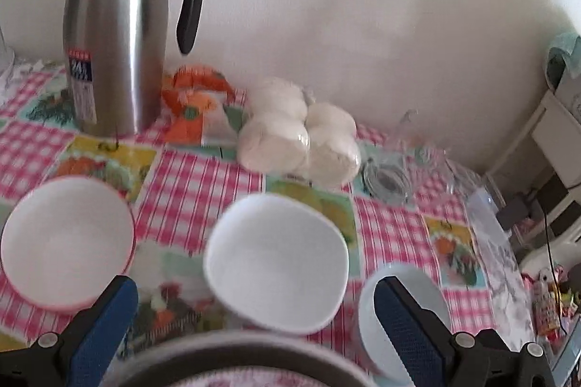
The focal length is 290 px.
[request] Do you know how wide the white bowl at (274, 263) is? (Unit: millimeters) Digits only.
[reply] 111
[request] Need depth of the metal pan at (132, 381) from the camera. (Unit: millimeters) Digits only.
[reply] 137
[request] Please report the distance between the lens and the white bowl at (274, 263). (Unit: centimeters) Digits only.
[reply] 27.5
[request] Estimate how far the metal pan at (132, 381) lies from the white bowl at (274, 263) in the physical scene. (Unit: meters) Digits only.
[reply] 0.172
